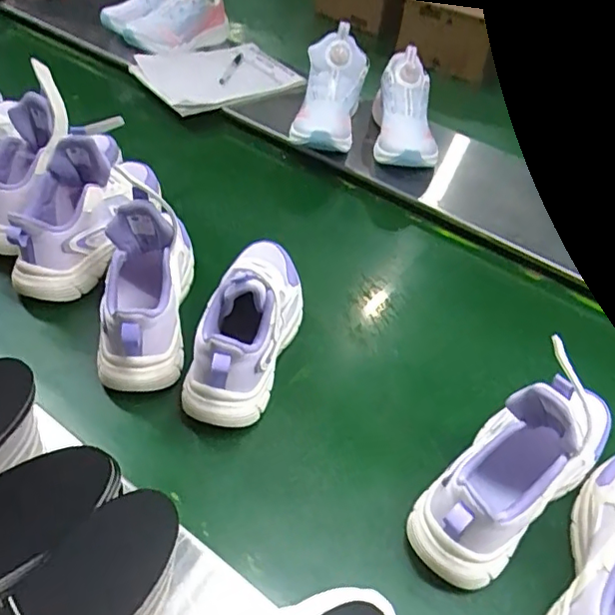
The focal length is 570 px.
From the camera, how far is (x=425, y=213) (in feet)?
2.736

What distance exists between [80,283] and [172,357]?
6.30 inches

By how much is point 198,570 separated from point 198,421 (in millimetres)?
148

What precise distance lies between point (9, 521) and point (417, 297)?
60.6 centimetres

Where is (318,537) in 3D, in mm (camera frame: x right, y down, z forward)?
(10, 198, 490)

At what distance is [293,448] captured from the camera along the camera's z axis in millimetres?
553

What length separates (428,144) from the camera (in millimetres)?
836

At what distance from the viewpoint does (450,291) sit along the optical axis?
0.827m

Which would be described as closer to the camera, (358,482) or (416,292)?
(358,482)

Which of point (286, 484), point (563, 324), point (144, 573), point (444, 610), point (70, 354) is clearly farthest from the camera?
point (563, 324)

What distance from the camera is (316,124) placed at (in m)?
0.857

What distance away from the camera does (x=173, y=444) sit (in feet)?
1.783

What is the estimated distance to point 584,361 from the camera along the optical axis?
721 millimetres

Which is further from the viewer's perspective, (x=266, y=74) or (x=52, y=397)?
(x=266, y=74)

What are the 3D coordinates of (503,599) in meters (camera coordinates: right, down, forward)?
(0.161, 0.239, 0.466)

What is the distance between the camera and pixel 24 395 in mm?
426

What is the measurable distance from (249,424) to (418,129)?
1.669 ft

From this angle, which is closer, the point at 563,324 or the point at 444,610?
the point at 444,610

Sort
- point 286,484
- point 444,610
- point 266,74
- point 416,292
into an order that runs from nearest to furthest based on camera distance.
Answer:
point 444,610
point 286,484
point 416,292
point 266,74

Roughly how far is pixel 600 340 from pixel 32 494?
65.0 cm

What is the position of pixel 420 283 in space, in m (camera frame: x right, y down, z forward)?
(0.168, -0.036, 0.846)

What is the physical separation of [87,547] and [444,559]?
0.272 metres

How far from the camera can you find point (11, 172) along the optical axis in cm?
70.3
